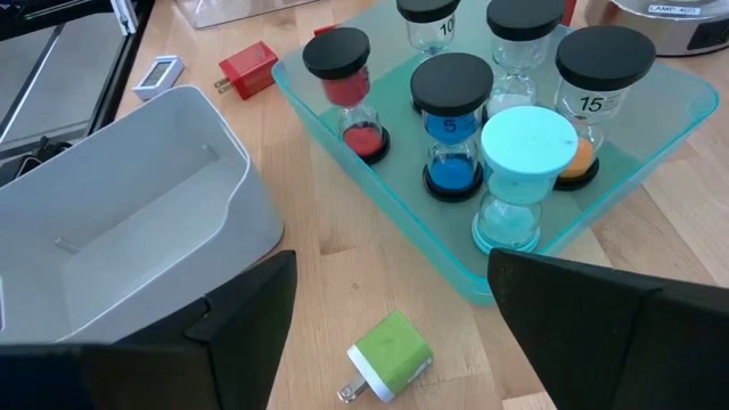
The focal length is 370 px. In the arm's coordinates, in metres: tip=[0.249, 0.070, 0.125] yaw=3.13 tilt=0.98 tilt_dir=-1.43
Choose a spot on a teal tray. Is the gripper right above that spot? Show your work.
Teal tray: at (672, 101)
Spot straight below the gripper: (428, 353)
Gap right in the image ≈ 0.166 m
Gap up in the image ≈ 0.137 m
Image right, in the arm's axes = (cos(yaw), sin(yaw)) = (cos(3.13), sin(3.13)) = (-1.000, 0.012)
Image up, in the arm's axes = (-sin(yaw), cos(yaw)) = (-0.012, -1.000)
Move = gap right · image right + gap up · image up = 0.166 · (-1.000, 0.012) + 0.137 · (-0.012, -1.000) = (-0.168, -0.135) m
New position = tip + move = (0.249, 0.070) + (-0.168, -0.135) = (0.081, -0.065) m
Length of the move = √((-0.168)² + (-0.135)²) = 0.216 m
Lined up (within 0.02 m)? 0.216 ≥ 0.02, so no
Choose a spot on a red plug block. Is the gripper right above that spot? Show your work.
Red plug block: at (246, 66)
Spot straight below the gripper: (428, 353)
Gap right in the image ≈ -0.163 m
Gap up in the image ≈ 0.293 m
Image right, in the arm's axes = (cos(yaw), sin(yaw)) = (cos(3.13), sin(3.13)) = (-1.000, 0.012)
Image up, in the arm's axes = (-sin(yaw), cos(yaw)) = (-0.012, -1.000)
Move = gap right · image right + gap up · image up = -0.163 · (-1.000, 0.012) + 0.293 · (-0.012, -1.000) = (0.159, -0.295) m
New position = tip + move = (0.249, 0.070) + (0.159, -0.295) = (0.408, -0.225) m
Length of the move = √(0.159² + (-0.295)²) = 0.335 m
Lined up (within 0.02 m)? 0.335 ≥ 0.02, so no
